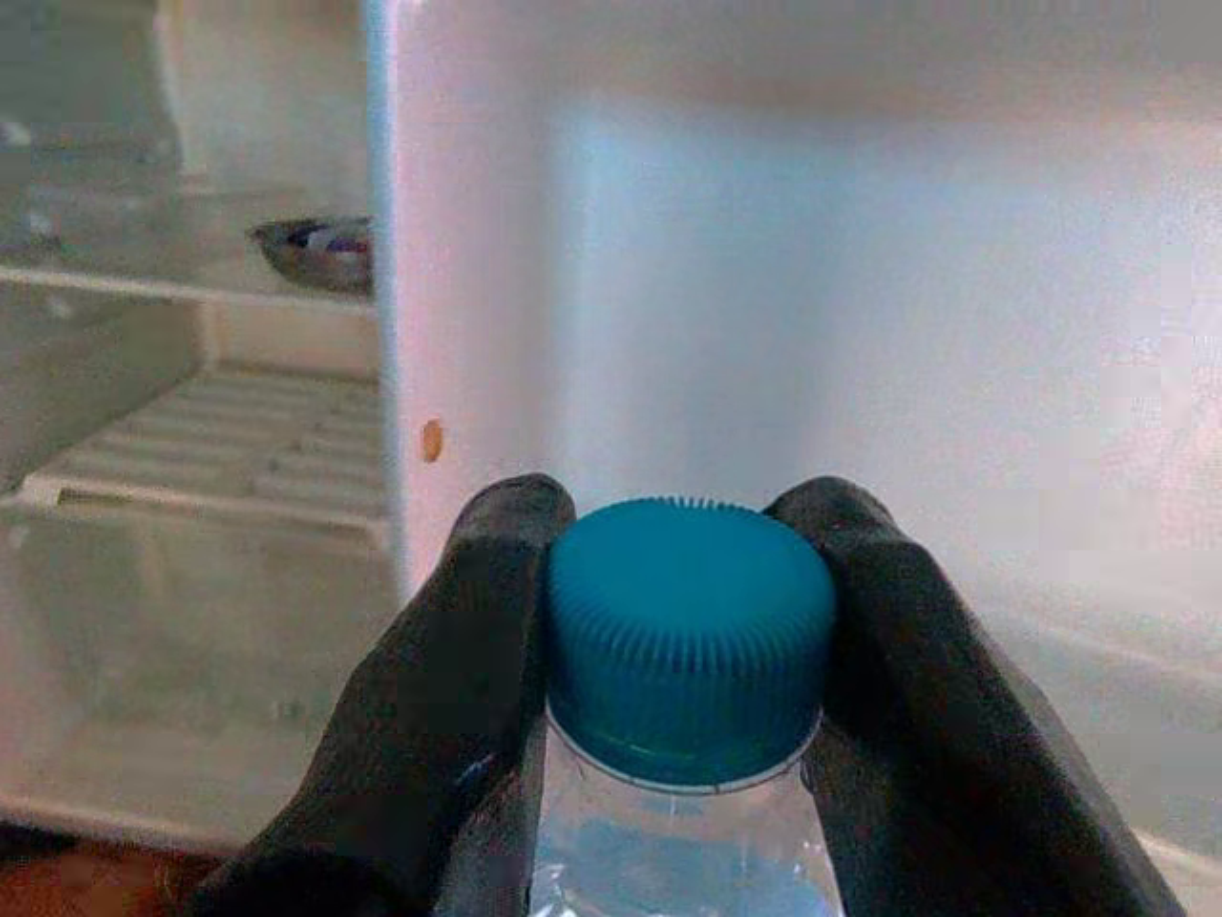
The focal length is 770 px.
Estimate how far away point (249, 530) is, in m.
0.54
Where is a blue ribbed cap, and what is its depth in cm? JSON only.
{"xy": [690, 610], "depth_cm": 6.9}
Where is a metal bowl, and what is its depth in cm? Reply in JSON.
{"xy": [346, 272], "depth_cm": 45.5}
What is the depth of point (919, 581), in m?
0.07
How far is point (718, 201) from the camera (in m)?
0.22
